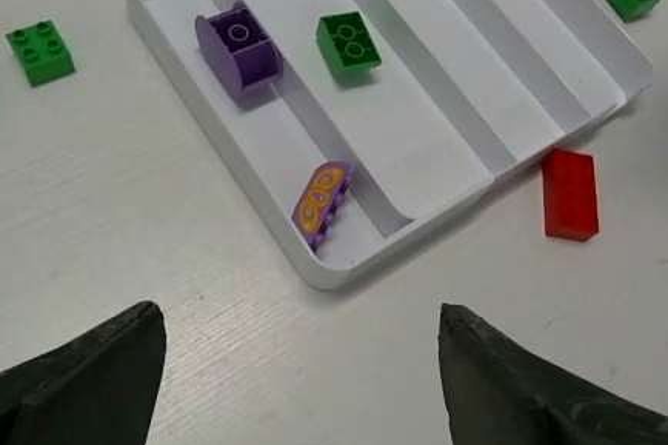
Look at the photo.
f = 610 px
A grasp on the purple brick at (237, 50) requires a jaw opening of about 4.5 cm.
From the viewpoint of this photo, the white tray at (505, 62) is 48.9 cm away.
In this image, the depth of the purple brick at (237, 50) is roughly 40.7 cm.
